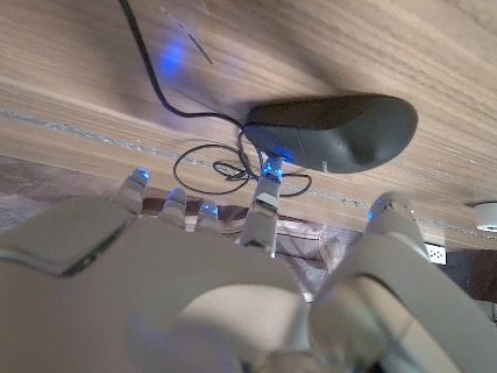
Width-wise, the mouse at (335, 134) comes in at 4.5 cm.
